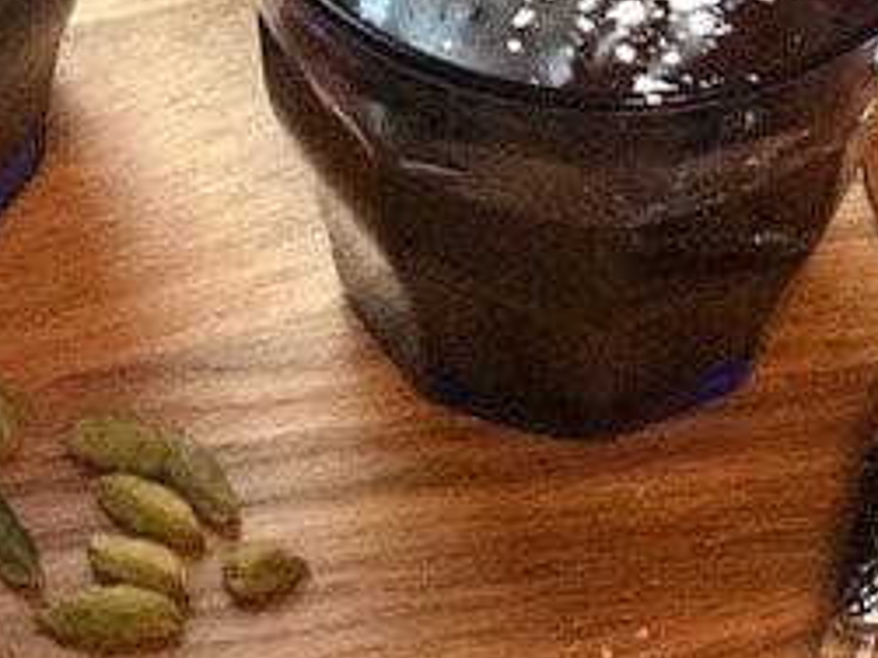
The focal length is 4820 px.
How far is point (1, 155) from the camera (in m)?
0.602
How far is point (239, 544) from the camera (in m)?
0.569
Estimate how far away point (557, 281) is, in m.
0.557
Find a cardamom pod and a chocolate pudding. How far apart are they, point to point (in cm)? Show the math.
Cardamom pod: pixel (110, 617), depth ≈ 55.9 cm
Chocolate pudding: pixel (613, 15), depth ≈ 55.8 cm
Gap in the image plane ≈ 9.1 cm
Depth gap = 55.9 − 55.8 = 0.1 cm
Total distance = √(gap in the image plane² + depth gap²) = √(9.1² + 0.1²) = 9.1 cm
